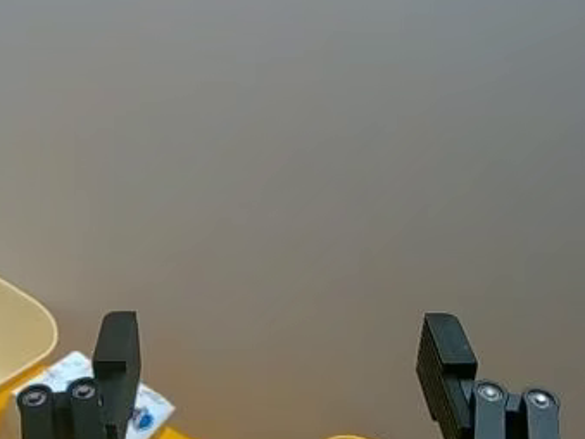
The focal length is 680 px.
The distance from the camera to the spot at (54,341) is 44.4 cm.
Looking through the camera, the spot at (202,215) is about 42.8 cm away.
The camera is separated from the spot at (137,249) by 44.7 cm.
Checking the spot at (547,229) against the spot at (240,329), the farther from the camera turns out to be the spot at (240,329).
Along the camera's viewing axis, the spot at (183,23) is 40.6 cm out.
